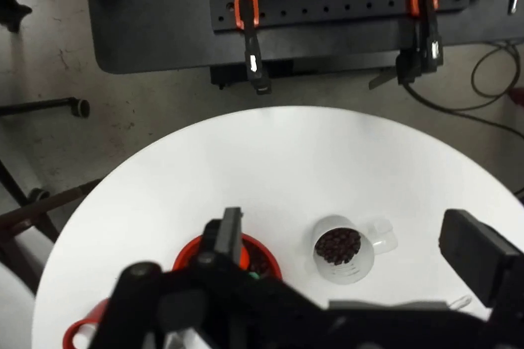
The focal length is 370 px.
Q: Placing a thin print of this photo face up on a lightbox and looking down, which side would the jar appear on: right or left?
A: right
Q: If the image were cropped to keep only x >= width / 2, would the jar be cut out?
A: no
